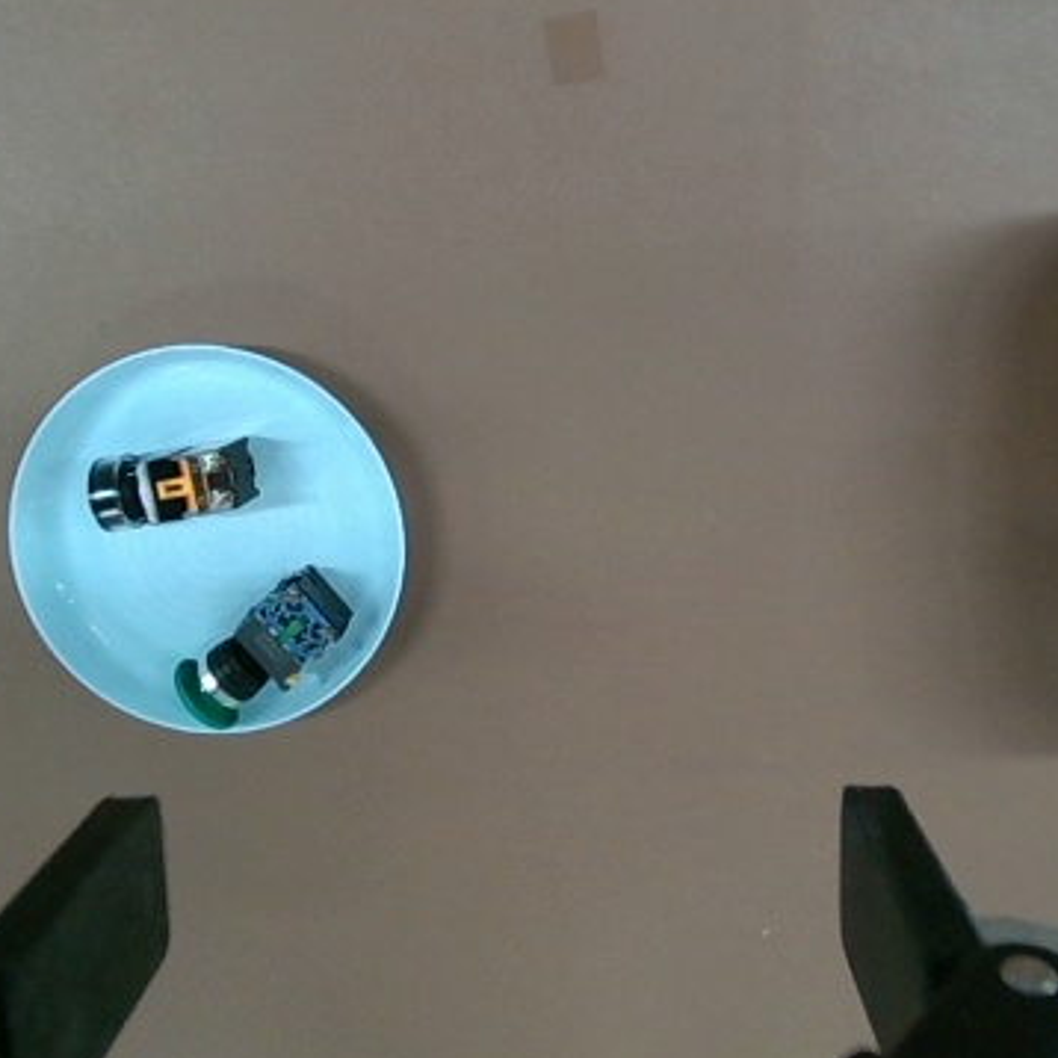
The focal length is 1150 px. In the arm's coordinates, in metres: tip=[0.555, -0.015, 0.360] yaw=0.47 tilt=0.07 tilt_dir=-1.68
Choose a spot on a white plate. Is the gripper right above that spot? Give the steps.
White plate: at (122, 604)
Going straight down, the gripper lands at: (593, 394)
Error right in the picture: about -0.227 m
Error up in the picture: about -0.099 m
Picture right, in the arm's axes = (cos(yaw), sin(yaw)) = (cos(0.47), sin(0.47)) = (0.892, 0.453)
Picture up, in the arm's axes = (-sin(yaw), cos(yaw)) = (-0.453, 0.892)
Move = error right * picture right + error up * picture up = -0.227 * (0.892, 0.453) + (-0.099) * (-0.453, 0.892) = (-0.158, -0.191) m
Goal = tip + move = (0.555, -0.015) + (-0.158, -0.191) = (0.397, -0.206) m
Distance to move = sqrt((-0.158)^2 + (-0.191)^2) = 0.248 m
Lined up (within 0.02 m)? 0.248 >= 0.02, so no
